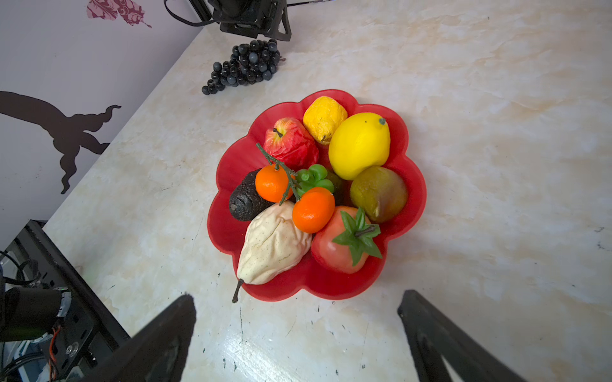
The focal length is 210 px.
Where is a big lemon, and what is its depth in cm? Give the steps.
Pixel: (360, 144)
Edge pixels: (329, 158), (389, 130)
Apparent span = √((389 - 329)² + (158 - 130)²) = 66 px
True span ≈ 7.0 cm
Distance = focal length × true span / apparent span = 210 × 7.0 / 66 = 22.3 cm
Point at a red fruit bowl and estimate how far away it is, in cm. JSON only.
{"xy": [332, 285], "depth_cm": 19.7}
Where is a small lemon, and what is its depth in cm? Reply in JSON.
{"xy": [326, 113], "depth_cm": 26.5}
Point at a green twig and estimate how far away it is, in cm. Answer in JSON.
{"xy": [292, 185], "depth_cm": 21.6}
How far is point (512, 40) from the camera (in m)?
0.299
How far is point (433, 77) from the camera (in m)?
0.316
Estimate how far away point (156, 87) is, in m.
0.602
